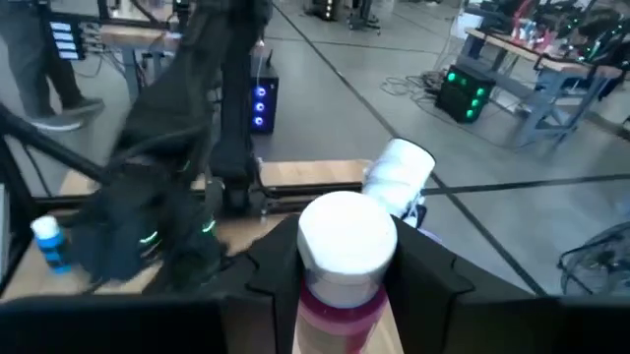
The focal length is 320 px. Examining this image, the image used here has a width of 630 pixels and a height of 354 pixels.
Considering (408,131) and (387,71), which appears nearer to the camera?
(408,131)

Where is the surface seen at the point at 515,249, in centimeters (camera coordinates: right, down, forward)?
(126.8, 47.1, 199.6)

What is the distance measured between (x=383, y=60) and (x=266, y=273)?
4.969 m

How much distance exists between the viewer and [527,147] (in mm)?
3206

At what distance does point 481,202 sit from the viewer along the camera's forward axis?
7.691 feet

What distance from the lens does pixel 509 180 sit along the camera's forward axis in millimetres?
2651

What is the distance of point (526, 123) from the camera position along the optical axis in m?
3.071

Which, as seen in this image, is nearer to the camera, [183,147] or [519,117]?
[183,147]

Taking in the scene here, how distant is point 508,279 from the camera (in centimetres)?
180.4

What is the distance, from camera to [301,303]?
0.314ft

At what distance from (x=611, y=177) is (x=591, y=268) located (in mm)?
1998

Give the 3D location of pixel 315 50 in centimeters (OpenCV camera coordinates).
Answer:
(2.8, -177.3, 457.1)

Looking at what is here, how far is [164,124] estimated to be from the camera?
298mm

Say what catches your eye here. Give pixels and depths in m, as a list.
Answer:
- white cap (346, 236): 0.088 m

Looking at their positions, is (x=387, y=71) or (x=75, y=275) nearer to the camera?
(x=75, y=275)

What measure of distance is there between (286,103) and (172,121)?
2.840m

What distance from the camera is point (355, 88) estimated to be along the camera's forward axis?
12.075ft

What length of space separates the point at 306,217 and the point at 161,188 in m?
0.243
